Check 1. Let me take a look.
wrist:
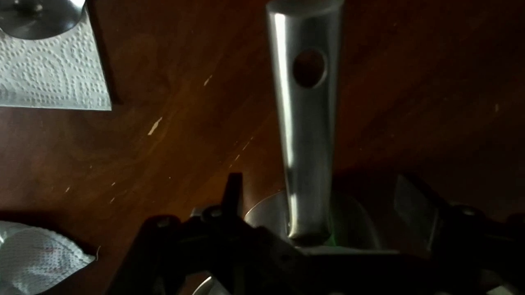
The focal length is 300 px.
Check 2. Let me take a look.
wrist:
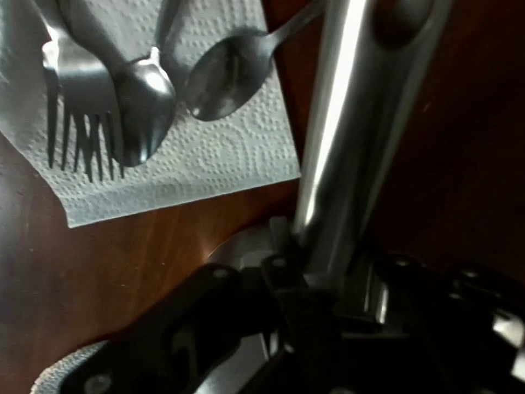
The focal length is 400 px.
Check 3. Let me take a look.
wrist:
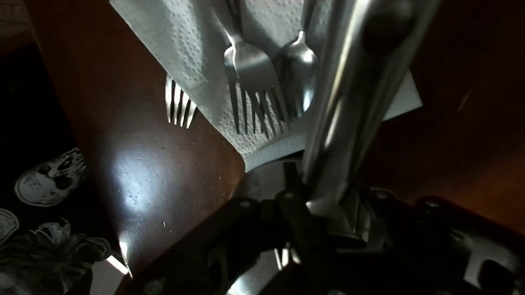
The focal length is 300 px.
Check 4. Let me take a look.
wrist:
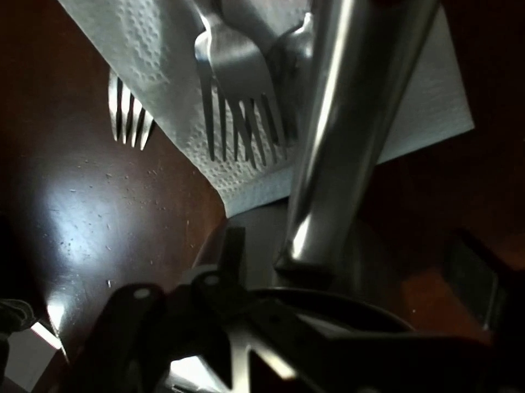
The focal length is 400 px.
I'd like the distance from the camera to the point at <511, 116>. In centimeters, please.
20.1 cm
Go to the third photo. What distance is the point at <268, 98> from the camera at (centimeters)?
22.7 cm
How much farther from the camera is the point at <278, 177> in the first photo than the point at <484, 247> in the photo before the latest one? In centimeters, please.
16.2 cm
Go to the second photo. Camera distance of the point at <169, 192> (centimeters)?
24.4 cm
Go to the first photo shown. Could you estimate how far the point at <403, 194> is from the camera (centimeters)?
15.5 cm
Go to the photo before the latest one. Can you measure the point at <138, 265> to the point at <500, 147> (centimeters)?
44.1 cm
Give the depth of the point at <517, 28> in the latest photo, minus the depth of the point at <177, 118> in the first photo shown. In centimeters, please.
-5.7 cm
